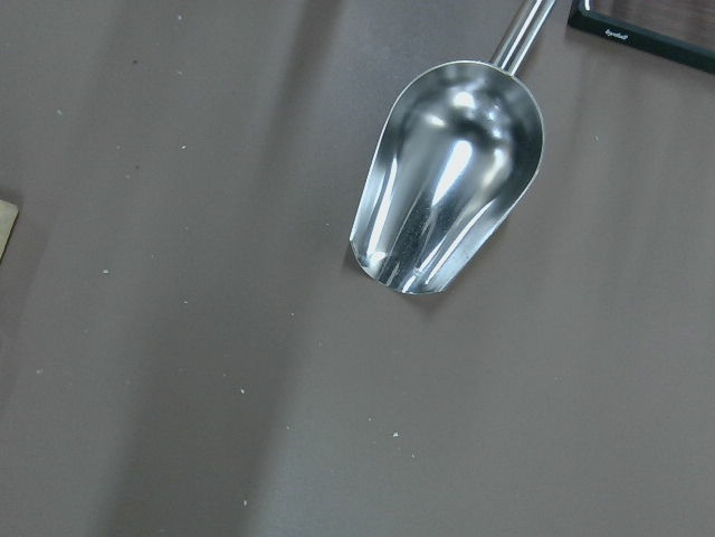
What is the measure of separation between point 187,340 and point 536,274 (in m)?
0.235

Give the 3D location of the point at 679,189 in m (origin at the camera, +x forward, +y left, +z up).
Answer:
(0.361, -0.225, 0.054)

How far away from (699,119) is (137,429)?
437 millimetres

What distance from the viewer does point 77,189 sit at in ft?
1.109

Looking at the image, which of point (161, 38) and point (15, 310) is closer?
point (15, 310)

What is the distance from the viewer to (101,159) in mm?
341

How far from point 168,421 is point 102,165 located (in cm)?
17.2

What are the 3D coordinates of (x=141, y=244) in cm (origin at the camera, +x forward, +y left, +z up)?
(33.7, 14.2, 1.5)

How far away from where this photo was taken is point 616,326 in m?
0.349

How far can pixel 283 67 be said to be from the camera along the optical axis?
1.160 ft

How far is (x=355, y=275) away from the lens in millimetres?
343

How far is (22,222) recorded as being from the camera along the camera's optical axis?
13.14 inches

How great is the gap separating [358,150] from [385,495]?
0.227 m

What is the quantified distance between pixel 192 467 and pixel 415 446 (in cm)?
14.2

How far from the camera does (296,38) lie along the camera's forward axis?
0.356 metres

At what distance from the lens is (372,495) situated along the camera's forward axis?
0.330 m

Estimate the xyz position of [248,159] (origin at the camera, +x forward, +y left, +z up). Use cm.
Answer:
(34.6, 7.4, 7.2)

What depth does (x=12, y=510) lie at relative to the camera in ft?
1.039

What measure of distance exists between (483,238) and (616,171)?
0.116 m

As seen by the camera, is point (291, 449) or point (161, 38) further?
point (161, 38)
